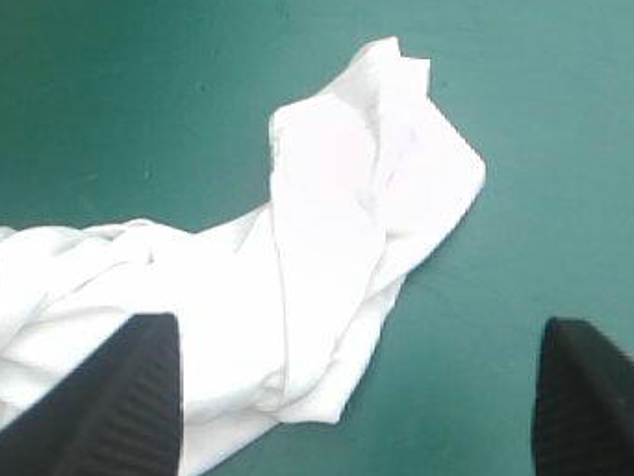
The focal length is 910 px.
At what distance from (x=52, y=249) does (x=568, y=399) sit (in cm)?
25.7

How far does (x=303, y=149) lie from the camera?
1.136 ft

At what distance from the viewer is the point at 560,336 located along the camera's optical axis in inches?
4.43

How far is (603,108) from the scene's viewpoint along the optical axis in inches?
14.18

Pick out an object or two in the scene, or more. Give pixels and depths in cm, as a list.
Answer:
- T-shirt (316, 239): 33.9 cm

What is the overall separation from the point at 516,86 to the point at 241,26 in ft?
0.383

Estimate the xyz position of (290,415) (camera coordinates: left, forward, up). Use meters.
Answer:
(0.009, 0.339, -0.063)

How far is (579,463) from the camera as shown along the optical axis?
0.104 m

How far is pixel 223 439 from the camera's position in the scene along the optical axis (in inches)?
13.75

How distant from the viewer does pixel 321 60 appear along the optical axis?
37.4 centimetres

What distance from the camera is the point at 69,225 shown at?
37.5 centimetres

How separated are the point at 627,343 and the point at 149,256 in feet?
0.604

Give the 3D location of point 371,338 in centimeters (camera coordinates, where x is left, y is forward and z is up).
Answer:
(-2.1, 35.1, -3.8)

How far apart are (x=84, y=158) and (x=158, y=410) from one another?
282mm

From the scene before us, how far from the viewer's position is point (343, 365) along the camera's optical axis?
34.4 cm
